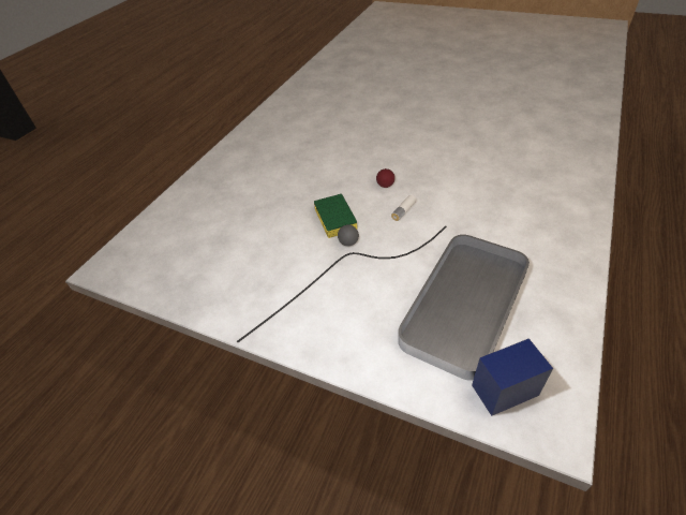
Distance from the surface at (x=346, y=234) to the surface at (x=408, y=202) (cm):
17.3
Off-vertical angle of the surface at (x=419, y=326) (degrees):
90
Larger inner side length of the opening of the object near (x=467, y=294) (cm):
27.2
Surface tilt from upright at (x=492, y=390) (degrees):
0
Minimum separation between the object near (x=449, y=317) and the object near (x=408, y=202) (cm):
12.5
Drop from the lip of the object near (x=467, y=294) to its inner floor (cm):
2.3
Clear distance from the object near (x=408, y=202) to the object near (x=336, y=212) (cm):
7.8
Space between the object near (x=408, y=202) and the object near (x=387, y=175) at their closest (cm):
5.3
